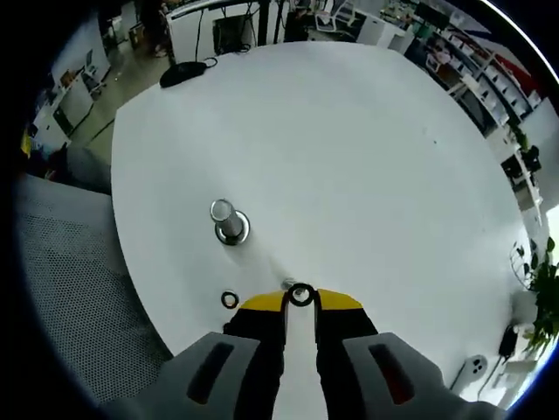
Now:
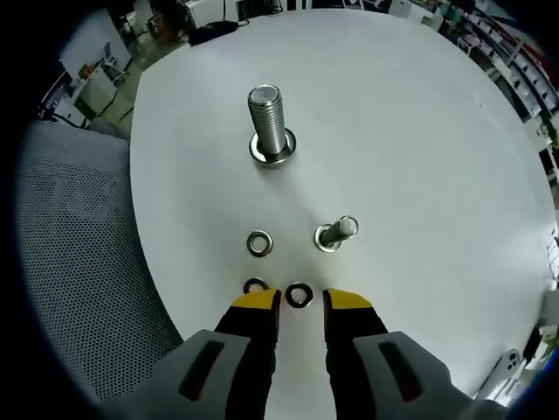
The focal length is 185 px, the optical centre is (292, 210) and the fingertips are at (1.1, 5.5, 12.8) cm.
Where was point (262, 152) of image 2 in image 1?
[224, 234]
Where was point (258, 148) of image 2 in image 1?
[222, 230]
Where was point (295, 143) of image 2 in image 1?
[250, 224]
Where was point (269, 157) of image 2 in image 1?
[230, 238]
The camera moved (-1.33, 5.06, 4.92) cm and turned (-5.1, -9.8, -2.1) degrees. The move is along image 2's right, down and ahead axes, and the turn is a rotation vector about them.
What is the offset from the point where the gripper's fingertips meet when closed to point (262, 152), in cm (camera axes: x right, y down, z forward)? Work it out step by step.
Match in image 1: (224, 234)
Lens distortion: small
Corrected for the turn = (224, 234) rotated by (5.1, 9.8, 2.1) degrees = (258, 215)
Disparity in y = 215 - 152 = 63 px
Pixels from centre = 215 - 210 = 5 px
Depth = (focal length × move down - pixels from centre × move ahead) / disparity = (185 × 5.06 - 5 × 4.92) / 63 = (936.1 - 24.6) / 63 = 911.5 / 63 = 14.5 cm
Right of the camera ≈ -2.4 cm
Down from the camera ≈ -4.7 cm
From the fingertips = (right, down, depth) - fingertips = (-2.4, -4.7, 14.5) - (1.1, 5.5, 12.8) = (-3.5, -10.2, 1.7) cm
Would closing now pinch that exact spot? no
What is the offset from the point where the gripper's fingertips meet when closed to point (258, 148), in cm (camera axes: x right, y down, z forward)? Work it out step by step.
Match in image 1: (222, 230)
Lens distortion: small
Corrected for the turn = (222, 230) rotated by (5.1, 9.8, 2.1) degrees = (256, 211)
Disparity in y = 211 - 148 = 63 px
Pixels from centre = 211 - 210 = 1 px
Depth = (focal length × move down - pixels from centre × move ahead) / disparity = (185 × 5.06 - 1 × 4.92) / 63 = (936.1 - 4.92) / 63 = 931.18 / 63 = 14.8 cm
Right of the camera ≈ -2.8 cm
Down from the camera ≈ -5.2 cm
From the fingertips = (right, down, depth) - fingertips = (-2.8, -5.2, 14.8) - (1.1, 5.5, 12.8) = (-3.9, -10.7, 2.0) cm
Would closing now pinch that exact spot? no
